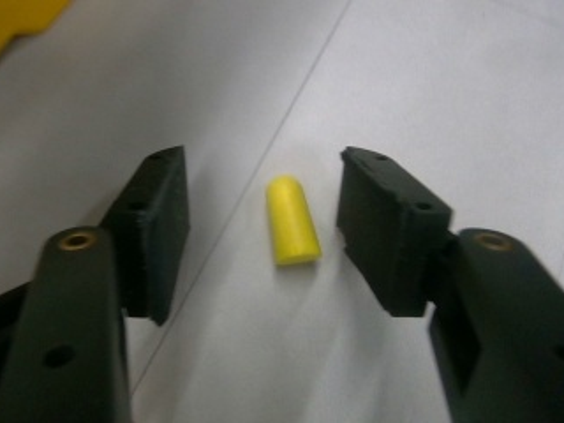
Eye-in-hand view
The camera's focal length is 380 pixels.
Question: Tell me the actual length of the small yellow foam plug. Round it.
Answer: 1 inch

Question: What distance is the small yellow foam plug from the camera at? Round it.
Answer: 4 inches

